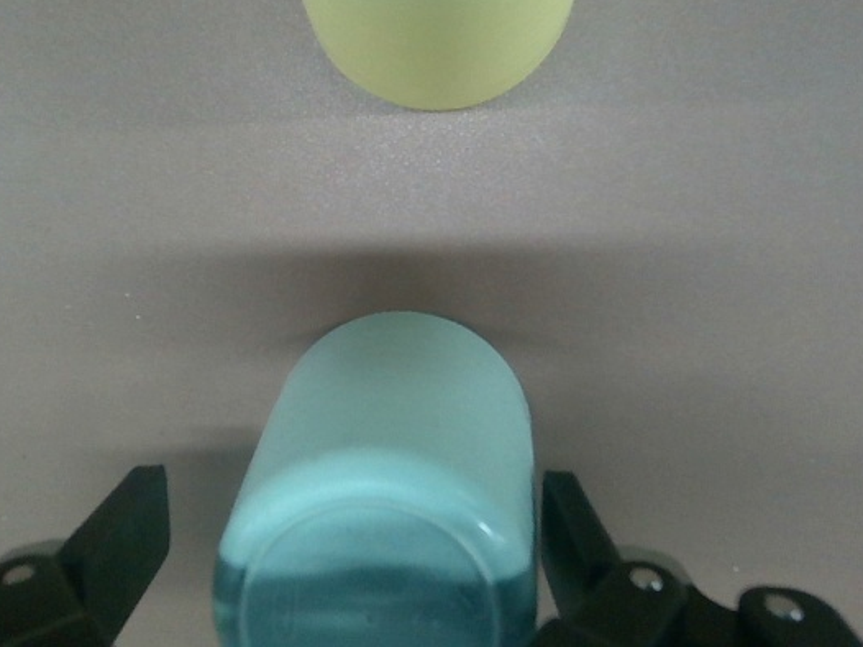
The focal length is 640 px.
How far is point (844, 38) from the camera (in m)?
0.17
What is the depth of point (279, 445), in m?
0.12
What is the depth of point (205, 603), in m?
0.20
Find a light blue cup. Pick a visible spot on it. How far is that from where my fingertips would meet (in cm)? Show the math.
Where the fingertips would meet: pixel (361, 486), depth: about 16.4 cm
Light blue cup: pixel (378, 531), depth: about 10.1 cm
Ahead = object depth - fingertip depth = 10.1 - 16.4 = -6.3 cm
Right of the fingertips: about 0.7 cm
Down from the fingertips: about -1.6 cm
Total distance = sqrt(ahead^2 + right^2 + down^2) = sqrt((-6.3)^2 + 0.7^2 + (-1.6)^2) = 6.5 cm
